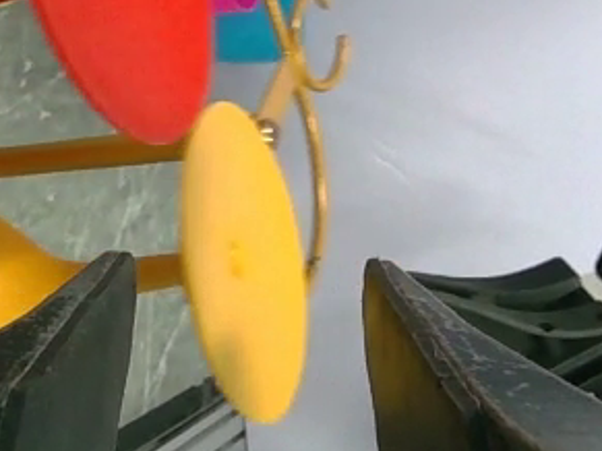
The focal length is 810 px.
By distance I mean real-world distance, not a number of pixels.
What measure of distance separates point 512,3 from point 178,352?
1.570 feet

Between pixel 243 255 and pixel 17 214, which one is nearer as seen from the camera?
pixel 243 255

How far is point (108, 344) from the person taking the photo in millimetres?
118

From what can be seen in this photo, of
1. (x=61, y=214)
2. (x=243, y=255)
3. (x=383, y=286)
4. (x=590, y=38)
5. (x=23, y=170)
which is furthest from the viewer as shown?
(x=590, y=38)

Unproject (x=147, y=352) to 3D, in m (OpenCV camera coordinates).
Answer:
(-0.146, 0.120, 0.771)

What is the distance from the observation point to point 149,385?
2.538 ft

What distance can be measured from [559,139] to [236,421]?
1.527 feet

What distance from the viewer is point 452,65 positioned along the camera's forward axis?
0.81 meters

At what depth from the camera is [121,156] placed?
0.786 feet

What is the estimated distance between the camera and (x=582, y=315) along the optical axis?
462 millimetres

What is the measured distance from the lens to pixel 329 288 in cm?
89.0

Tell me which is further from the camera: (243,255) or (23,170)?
(23,170)

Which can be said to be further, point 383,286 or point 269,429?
point 269,429

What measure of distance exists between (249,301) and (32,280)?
57 millimetres

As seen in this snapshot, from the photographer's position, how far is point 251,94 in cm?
89.9

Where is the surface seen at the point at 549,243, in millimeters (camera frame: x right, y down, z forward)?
(240, 16, 801)

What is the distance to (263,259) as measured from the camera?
0.20 meters

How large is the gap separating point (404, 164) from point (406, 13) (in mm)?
155

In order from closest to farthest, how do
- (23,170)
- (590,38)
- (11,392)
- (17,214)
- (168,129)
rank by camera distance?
1. (11,392)
2. (168,129)
3. (23,170)
4. (17,214)
5. (590,38)

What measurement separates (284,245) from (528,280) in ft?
0.96

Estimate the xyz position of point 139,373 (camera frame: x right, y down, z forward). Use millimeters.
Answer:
(-150, 137, 755)

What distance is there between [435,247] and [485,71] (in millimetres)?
184

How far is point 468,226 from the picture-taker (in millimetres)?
827
